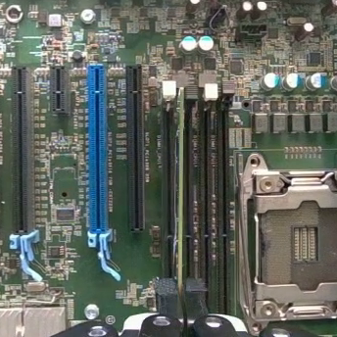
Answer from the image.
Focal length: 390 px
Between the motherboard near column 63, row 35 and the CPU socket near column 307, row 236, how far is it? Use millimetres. 179
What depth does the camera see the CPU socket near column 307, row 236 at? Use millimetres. 224
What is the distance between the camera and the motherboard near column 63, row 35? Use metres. 0.211
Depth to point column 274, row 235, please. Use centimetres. 22.1
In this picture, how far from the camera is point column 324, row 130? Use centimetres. 21.9
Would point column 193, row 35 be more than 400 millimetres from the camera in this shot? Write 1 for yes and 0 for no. 0
